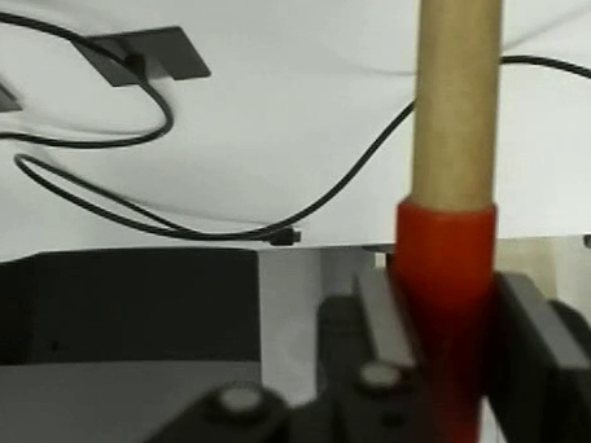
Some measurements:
**Does the marker at (458, 43) lie farther from the camera than point (162, 408)?**
No.

**Give me the depth of point (36, 437).**
0.563 m or so.

**Is distance camera to point (202, 75) smaller than 1.4 m?**
Yes.

